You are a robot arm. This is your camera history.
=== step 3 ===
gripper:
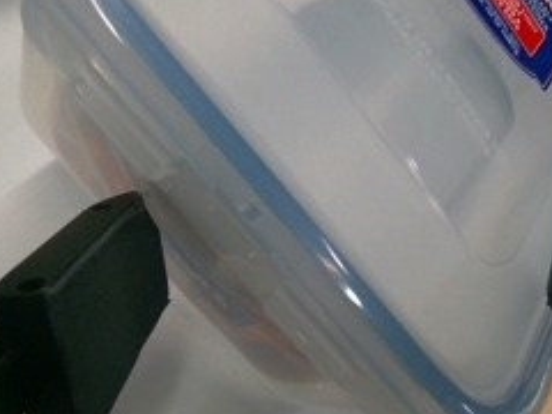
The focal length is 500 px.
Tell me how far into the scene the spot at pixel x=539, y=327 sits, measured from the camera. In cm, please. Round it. 11 centimeters
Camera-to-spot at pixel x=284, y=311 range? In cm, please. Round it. 9 centimeters
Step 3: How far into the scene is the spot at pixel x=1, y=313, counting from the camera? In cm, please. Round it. 7 centimeters
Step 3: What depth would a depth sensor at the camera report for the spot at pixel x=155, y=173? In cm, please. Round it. 9 centimeters
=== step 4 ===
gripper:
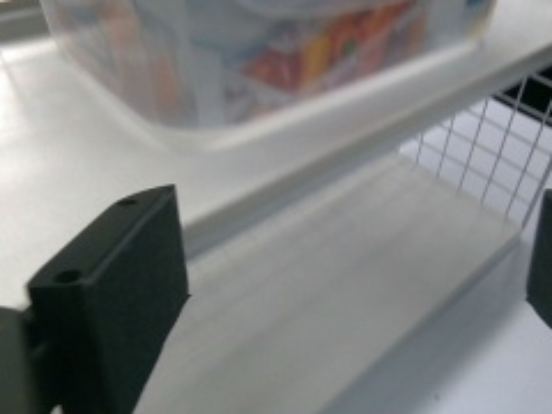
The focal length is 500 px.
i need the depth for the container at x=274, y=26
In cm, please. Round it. 16 centimeters
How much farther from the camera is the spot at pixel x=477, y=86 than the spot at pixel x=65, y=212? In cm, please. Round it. 7 centimeters
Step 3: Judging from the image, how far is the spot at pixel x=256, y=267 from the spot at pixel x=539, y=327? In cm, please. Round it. 7 centimeters
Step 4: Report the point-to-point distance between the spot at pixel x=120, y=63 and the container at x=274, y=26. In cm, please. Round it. 5 centimeters
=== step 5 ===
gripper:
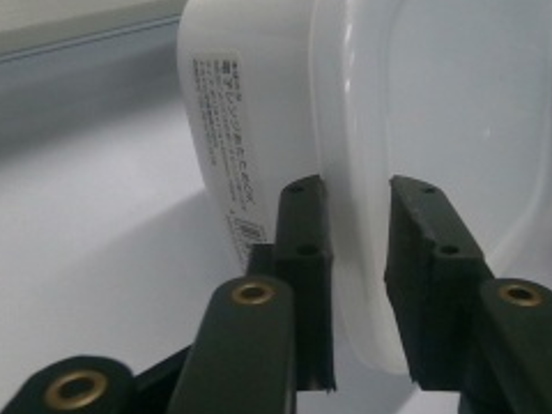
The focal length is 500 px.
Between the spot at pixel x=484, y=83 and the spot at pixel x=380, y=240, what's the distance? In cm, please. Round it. 8 centimeters
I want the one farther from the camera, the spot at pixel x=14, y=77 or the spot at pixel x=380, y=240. the spot at pixel x=14, y=77
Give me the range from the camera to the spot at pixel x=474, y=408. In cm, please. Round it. 8 centimeters
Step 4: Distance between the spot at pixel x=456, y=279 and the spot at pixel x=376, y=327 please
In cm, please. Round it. 8 centimeters
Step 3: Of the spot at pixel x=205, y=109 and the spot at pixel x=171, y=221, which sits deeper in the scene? the spot at pixel x=171, y=221
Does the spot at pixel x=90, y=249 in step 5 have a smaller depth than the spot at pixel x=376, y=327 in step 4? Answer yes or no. yes
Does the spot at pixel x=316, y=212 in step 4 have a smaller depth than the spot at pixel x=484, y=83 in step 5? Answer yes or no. no
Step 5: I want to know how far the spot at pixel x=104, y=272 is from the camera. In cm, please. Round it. 16 centimeters
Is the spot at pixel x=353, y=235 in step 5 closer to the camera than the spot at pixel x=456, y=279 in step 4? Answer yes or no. yes
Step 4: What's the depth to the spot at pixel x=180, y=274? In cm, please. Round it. 10 centimeters
